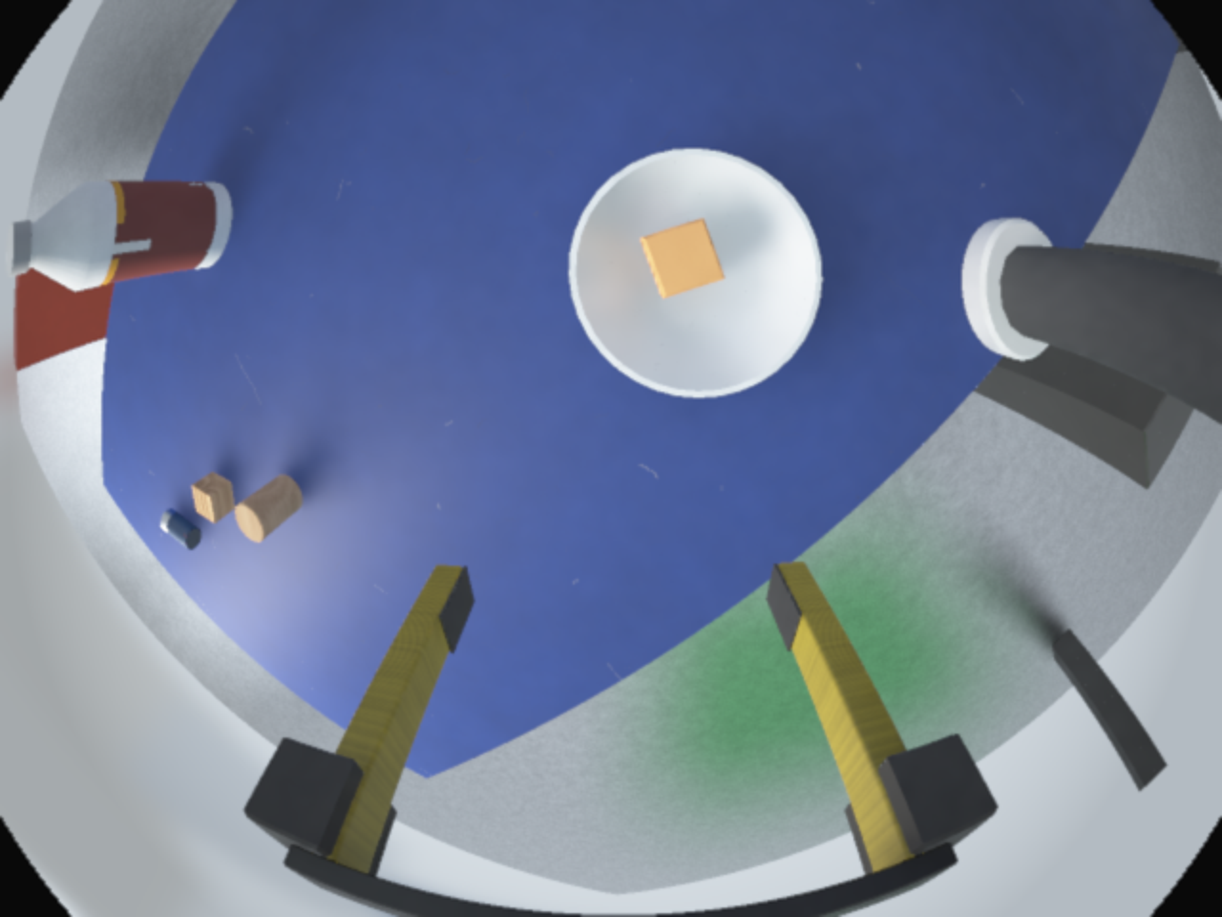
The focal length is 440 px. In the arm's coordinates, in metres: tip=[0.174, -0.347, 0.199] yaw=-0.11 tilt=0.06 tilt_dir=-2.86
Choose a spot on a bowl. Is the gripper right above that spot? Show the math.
Bowl: pixel (709, 319)
Going straight down, the gripper lands at: (629, 460)
Gap right in the picture ≈ 0.041 m
Gap up in the picture ≈ 0.080 m
Picture right, in the arm's axes = (cos(yaw), sin(yaw)) = (cos(-0.11), sin(-0.11)) = (0.994, -0.110)
Picture up, in the arm's axes = (-sin(yaw), cos(yaw)) = (0.110, 0.994)
Move = gap right * picture right + gap up * picture up = 0.041 * (0.994, -0.110) + 0.080 * (0.110, 0.994) = (0.050, 0.075) m
Target = tip + move = (0.174, -0.347) + (0.050, 0.075) = (0.224, -0.272) m
Length of the move = sqrt(0.050^2 + 0.075^2) = 0.090 m
Lined up (within 0.02 m)? 0.090 >= 0.02, so no
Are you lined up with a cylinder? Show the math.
Cylinder: pixel (268, 507)
Going straight down, the gripper lands at: (629, 460)
Gap right in the picture ≈ -0.252 m
Gap up in the picture ≈ -0.023 m
Picture right, in the arm's axes = (cos(yaw), sin(yaw)) = (cos(-0.11), sin(-0.11)) = (0.994, -0.110)
Picture up, in the arm's axes = (-sin(yaw), cos(yaw)) = (0.110, 0.994)
Move = gap right * picture right + gap up * picture up = -0.252 * (0.994, -0.110) + (-0.023) * (0.110, 0.994) = (-0.253, 0.005) m
Target = tip + move = (0.174, -0.347) + (-0.253, 0.005) = (-0.079, -0.342) m
Length of the move = sqrt((-0.253)^2 + 0.005^2) = 0.253 m
Lined up (within 0.02 m)? 0.253 >= 0.02, so no
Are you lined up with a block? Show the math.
Block: pixel (682, 258)
Going straight down, the gripper lands at: (629, 460)
Gap right in the picture ≈ 0.025 m
Gap up in the picture ≈ 0.109 m
Picture right, in the arm's axes = (cos(yaw), sin(yaw)) = (cos(-0.11), sin(-0.11)) = (0.994, -0.110)
Picture up, in the arm's axes = (-sin(yaw), cos(yaw)) = (0.110, 0.994)
Move = gap right * picture right + gap up * picture up = 0.025 * (0.994, -0.110) + 0.109 * (0.110, 0.994) = (0.037, 0.106) m
Target = tip + move = (0.174, -0.347) + (0.037, 0.106) = (0.211, -0.241) m
Length of the move = sqrt(0.037^2 + 0.106^2) = 0.112 m
Lined up (within 0.02 m)? 0.112 >= 0.02, so no
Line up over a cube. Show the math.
Cube: pixel (212, 497)
Going straight down, the gripper lands at: (629, 460)
Gap right in the picture ≈ -0.346 m
Gap up in the picture ≈ -0.026 m
Picture right, in the arm's axes = (cos(yaw), sin(yaw)) = (cos(-0.11), sin(-0.11)) = (0.994, -0.110)
Picture up, in the arm's axes = (-sin(yaw), cos(yaw)) = (0.110, 0.994)
Move = gap right * picture right + gap up * picture up = -0.346 * (0.994, -0.110) + (-0.026) * (0.110, 0.994) = (-0.347, 0.012) m
Target = tip + move = (0.174, -0.347) + (-0.347, 0.012) = (-0.173, -0.335) m
Length of the move = sqrt((-0.347)^2 + 0.012^2) = 0.347 m
Lined up before the move (within 0.02 m)? 0.347 >= 0.02, so no
